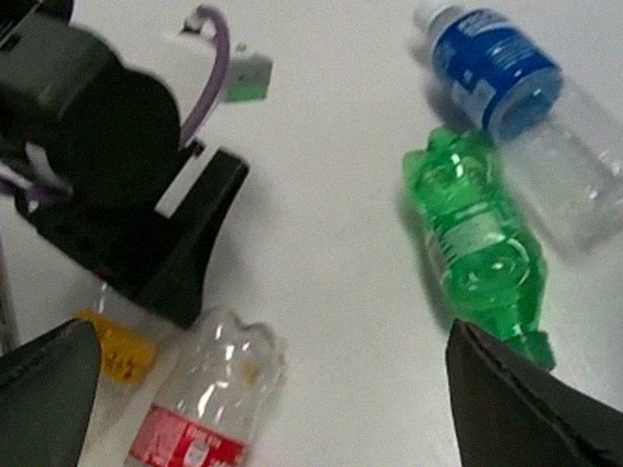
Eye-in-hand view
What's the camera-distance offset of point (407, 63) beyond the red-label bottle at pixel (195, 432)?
17.2 centimeters.
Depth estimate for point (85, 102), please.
26.4 centimeters.
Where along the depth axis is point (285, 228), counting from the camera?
It's about 50.4 centimeters away.
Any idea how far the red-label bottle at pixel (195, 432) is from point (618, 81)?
Just about 37.6 centimeters.
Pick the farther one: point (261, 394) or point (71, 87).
Point (261, 394) is further.
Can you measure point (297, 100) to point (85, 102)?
Approximately 30.9 centimeters.
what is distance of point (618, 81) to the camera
Maybe 51.4 centimeters.
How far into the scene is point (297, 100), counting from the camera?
56.0 centimeters.
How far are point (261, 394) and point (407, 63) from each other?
Just about 28.4 centimeters.
